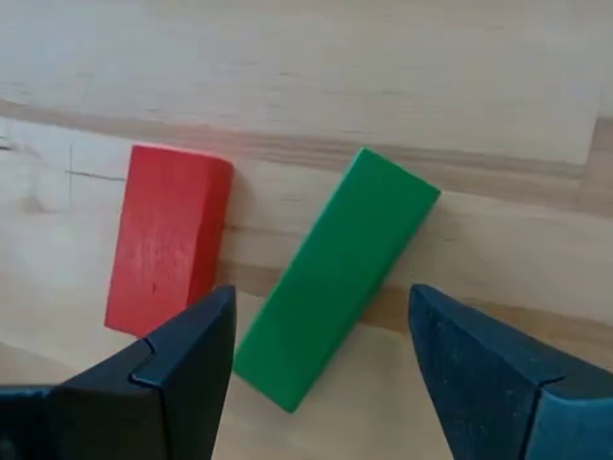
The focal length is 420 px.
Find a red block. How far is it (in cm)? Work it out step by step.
Pixel: (179, 180)
Edges: (119, 236), (217, 253)
Apparent size = √((217 − 119)² + (253 − 236)²) = 99 px
Physical size ≈ 3.2 cm
Distance = focal length × physical size / apparent size = 420 × 3.2 / 99 = 13.6 cm
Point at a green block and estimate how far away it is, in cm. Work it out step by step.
Pixel: (377, 208)
Edges: (260, 391), (402, 169)
Apparent size = √((402 − 260)² + (391 − 169)²) = 264 px
Physical size ≈ 7.6 cm
Distance = focal length × physical size / apparent size = 420 × 7.6 / 264 = 12.1 cm
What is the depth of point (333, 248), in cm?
11.8
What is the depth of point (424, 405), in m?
0.124
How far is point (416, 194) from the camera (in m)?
0.111
